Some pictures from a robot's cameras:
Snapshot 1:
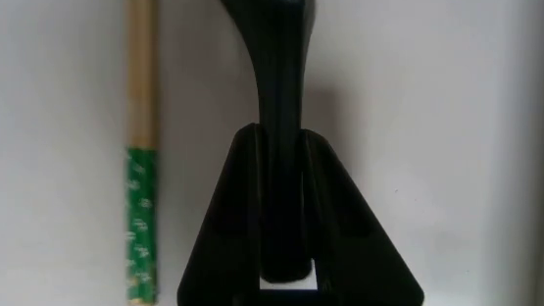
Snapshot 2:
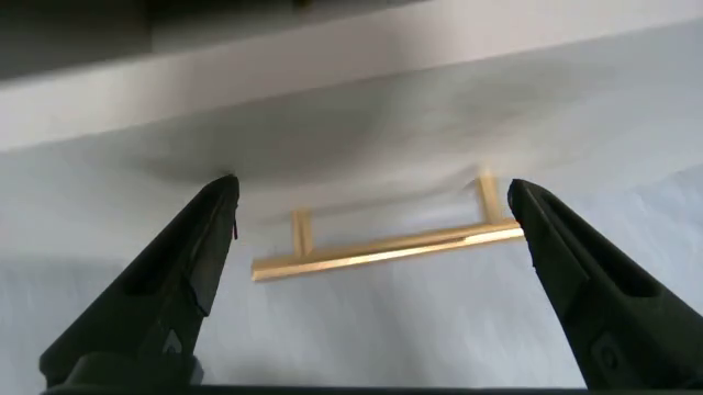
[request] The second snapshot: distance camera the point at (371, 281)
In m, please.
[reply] The depth is 0.626 metres.
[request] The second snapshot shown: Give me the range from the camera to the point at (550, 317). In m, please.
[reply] Roughly 0.564 metres.
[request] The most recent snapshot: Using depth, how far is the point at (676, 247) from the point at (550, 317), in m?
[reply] approx 0.231 metres
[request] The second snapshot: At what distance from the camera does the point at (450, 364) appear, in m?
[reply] Looks like 0.578 metres.
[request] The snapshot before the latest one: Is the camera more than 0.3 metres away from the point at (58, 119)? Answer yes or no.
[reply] no
